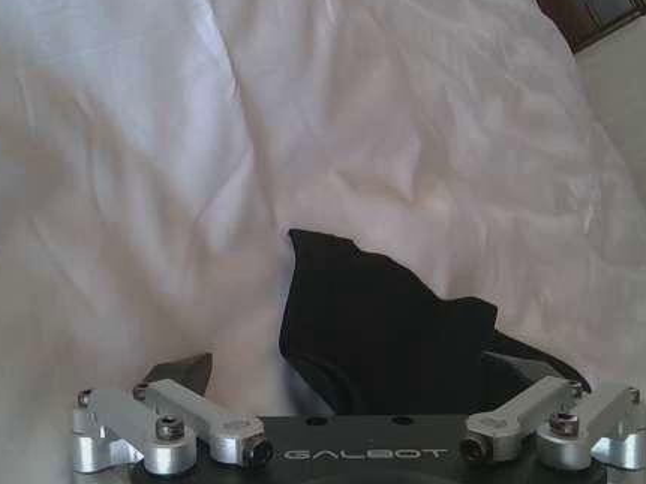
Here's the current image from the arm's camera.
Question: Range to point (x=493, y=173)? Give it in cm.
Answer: 51.6 cm.

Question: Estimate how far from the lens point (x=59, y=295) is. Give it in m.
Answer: 0.169 m.

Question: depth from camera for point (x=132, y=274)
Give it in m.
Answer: 0.194 m.

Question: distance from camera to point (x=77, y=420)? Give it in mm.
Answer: 148 mm.

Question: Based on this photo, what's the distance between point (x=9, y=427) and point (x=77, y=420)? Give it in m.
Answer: 0.016 m.

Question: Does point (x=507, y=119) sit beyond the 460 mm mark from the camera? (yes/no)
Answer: Yes.

